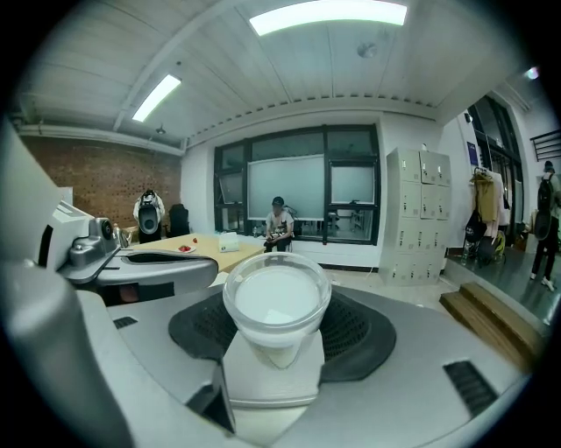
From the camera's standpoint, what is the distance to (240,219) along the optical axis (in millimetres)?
2927

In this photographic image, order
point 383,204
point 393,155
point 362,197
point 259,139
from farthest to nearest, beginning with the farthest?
point 259,139
point 362,197
point 383,204
point 393,155

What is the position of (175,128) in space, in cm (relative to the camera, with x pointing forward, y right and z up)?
(204.8, -226.7, 200.7)

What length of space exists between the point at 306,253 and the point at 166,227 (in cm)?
325.9

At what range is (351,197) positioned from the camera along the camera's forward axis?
2.075m

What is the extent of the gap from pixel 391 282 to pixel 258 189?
2712 mm

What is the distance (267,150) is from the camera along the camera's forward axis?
249.8 cm

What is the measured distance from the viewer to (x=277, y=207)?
78.22 inches

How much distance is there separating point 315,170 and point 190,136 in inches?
120.41

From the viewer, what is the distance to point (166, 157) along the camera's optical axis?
250.6 cm

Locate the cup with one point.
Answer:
[276,302]

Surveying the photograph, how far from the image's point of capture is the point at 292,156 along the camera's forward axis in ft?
7.674

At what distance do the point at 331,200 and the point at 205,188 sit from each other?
2.662 metres

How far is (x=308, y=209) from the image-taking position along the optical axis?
2.346m

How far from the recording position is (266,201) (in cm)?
258.9

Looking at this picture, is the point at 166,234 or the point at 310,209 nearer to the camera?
the point at 310,209

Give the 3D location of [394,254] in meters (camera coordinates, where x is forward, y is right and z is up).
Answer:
(1.321, 1.413, -0.413)

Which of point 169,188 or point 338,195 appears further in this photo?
point 169,188
